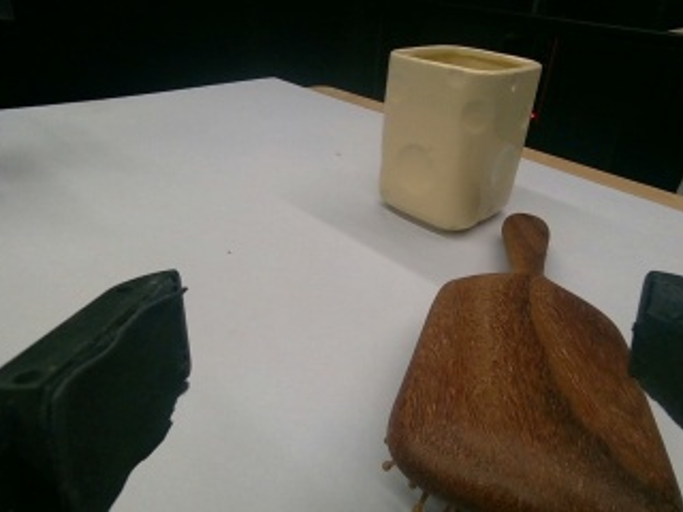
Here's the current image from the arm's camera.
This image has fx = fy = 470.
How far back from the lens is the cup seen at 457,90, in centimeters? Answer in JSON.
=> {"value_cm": 27}
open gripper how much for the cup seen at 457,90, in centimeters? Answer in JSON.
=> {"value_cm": 9}
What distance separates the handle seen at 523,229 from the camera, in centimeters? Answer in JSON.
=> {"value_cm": 29}
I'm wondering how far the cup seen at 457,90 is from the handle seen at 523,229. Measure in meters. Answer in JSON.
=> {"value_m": 0.09}
